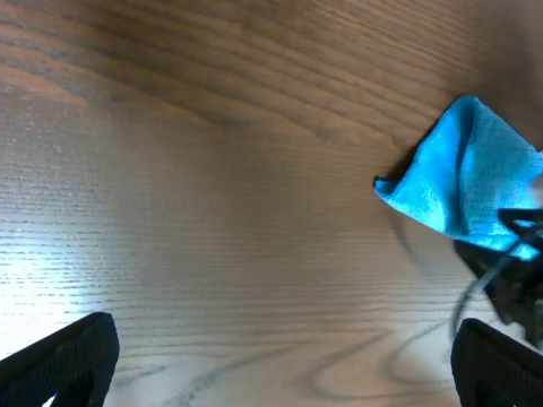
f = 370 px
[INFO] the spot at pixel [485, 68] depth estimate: 35.9 cm
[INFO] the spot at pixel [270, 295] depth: 30.3 cm
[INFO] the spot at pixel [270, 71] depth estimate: 26.8 cm
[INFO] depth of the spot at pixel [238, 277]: 28.7 cm
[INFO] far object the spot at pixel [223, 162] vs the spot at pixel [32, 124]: the spot at pixel [223, 162]
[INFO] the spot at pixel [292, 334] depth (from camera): 31.9 cm
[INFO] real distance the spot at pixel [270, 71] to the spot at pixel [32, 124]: 15.6 cm
